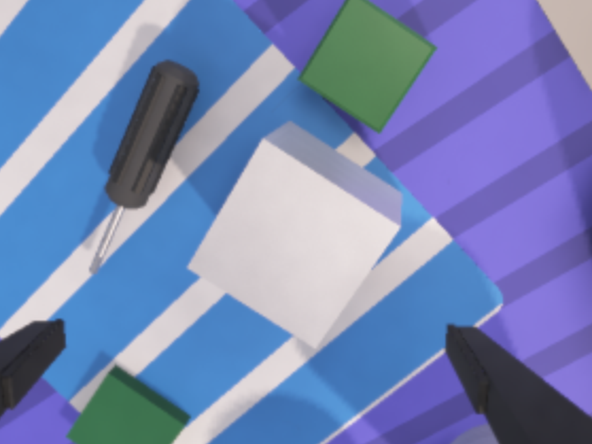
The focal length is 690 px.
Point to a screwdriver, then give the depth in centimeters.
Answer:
[147, 143], 29.4 centimeters

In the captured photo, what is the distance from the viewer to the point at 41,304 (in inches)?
13.57

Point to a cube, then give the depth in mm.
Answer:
(366, 62), 256 mm

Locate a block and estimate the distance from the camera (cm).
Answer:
(298,232), 25.3 cm

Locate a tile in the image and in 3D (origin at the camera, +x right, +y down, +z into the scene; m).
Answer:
[128, 425], at (-0.084, 0.103, 0.343)

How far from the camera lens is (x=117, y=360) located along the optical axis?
34.6 cm

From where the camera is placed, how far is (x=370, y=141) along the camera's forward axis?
11.80 inches

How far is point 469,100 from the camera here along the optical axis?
289 mm

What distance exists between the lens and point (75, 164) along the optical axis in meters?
0.32
